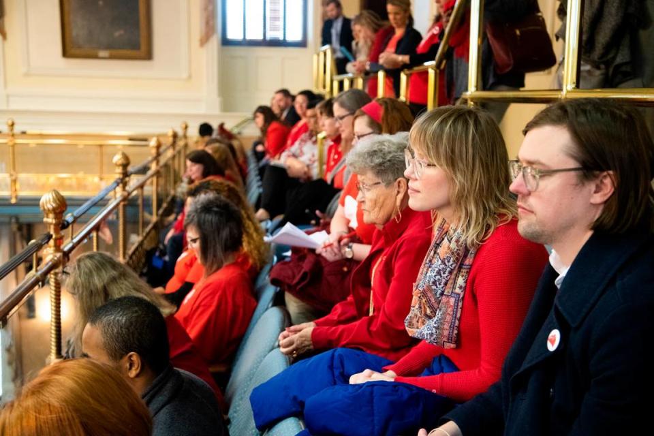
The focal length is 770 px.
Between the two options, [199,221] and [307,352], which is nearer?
[307,352]

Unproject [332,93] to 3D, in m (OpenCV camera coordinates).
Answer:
(0.06, -1.33, 8.22)

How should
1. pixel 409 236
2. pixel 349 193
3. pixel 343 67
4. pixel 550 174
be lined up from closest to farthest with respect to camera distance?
pixel 550 174 → pixel 409 236 → pixel 349 193 → pixel 343 67

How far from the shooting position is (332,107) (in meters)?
4.39

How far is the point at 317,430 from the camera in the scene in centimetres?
165

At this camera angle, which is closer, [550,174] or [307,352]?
[550,174]

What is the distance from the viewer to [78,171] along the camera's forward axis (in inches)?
362

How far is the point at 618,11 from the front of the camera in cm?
268

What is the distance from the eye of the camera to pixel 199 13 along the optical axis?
452 inches

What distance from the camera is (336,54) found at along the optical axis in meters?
8.71

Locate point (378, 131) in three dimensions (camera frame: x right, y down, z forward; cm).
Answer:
(23, -38, 337)

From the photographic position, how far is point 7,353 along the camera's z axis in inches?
93.2

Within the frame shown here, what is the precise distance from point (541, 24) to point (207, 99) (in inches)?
348

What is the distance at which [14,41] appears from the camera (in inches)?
444

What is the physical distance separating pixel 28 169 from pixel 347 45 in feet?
13.2

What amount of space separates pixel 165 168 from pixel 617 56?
516cm

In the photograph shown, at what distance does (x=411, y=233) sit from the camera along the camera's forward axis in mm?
2176

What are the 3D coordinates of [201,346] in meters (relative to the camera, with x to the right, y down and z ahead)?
(-0.47, 0.48, 2.88)

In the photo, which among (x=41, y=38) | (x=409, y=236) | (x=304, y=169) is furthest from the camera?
(x=41, y=38)

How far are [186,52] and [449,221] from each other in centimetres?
1038

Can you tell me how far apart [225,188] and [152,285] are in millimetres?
1099

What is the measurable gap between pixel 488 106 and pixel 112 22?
29.5 ft

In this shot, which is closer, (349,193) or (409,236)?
(409,236)
